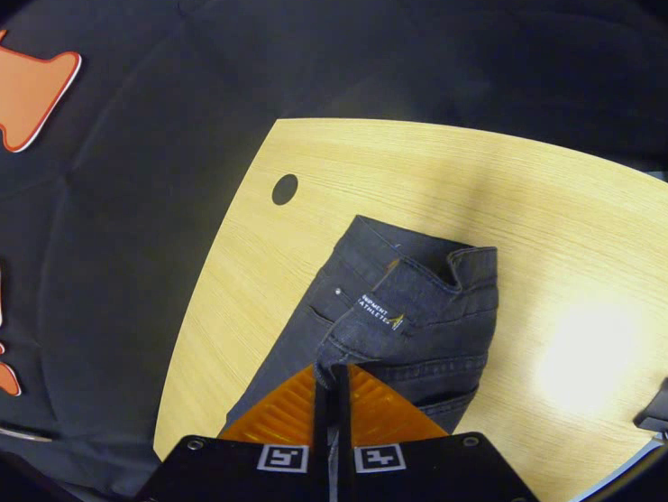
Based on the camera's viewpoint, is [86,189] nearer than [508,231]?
No

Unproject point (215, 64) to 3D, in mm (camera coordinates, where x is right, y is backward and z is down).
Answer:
(-194, -357, -351)

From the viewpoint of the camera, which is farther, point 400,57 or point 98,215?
point 400,57

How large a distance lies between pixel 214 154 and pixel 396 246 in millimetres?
384

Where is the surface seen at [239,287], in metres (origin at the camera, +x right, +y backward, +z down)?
(-0.151, -0.441, 0.067)

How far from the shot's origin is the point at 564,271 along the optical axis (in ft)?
0.617

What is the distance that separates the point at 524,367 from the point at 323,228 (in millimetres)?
286

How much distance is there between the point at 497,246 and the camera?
232 millimetres

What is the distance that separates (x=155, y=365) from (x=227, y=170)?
536mm

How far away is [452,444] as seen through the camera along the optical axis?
0.061 meters

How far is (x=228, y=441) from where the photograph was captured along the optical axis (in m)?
0.064

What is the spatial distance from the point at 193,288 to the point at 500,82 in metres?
0.900

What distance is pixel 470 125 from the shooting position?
620 millimetres

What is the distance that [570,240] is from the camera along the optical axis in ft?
0.624

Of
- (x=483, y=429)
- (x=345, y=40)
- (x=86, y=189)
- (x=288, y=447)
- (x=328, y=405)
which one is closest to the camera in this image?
(x=288, y=447)

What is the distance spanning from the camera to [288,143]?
466mm

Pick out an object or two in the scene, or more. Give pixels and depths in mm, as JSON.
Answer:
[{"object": "table", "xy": [560, 212], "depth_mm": 201}]

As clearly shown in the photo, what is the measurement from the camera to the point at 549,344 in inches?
7.09
